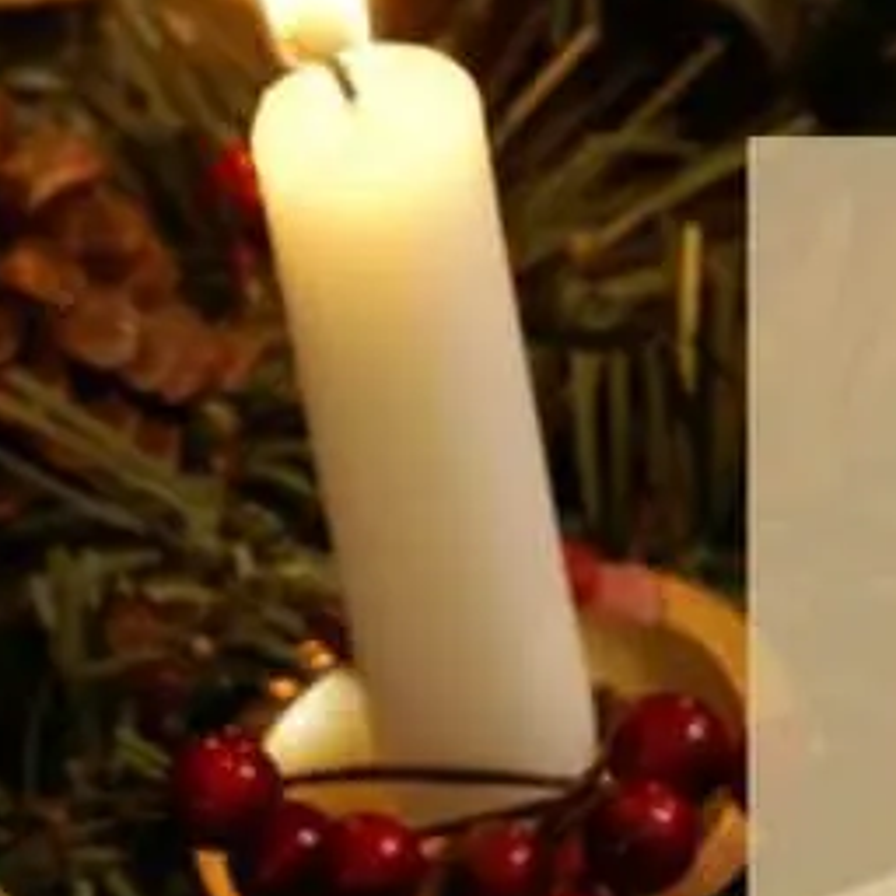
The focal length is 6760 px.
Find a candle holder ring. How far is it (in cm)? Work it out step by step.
Pixel: (453, 803)
Endpoints: (194, 852), (761, 680)
Apparent span = sqrt((761 - 194)**2 + (852 - 680)**2) = 593 px
Physical span ~ 5.8 cm
Depth = focal length * physical span / apparent span = 6760 * 5.8 / 593 = 66.1 cm
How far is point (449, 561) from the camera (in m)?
0.640
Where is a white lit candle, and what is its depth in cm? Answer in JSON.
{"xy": [407, 348], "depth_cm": 63.3}
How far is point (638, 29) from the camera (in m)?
0.739
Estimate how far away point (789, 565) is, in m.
0.613
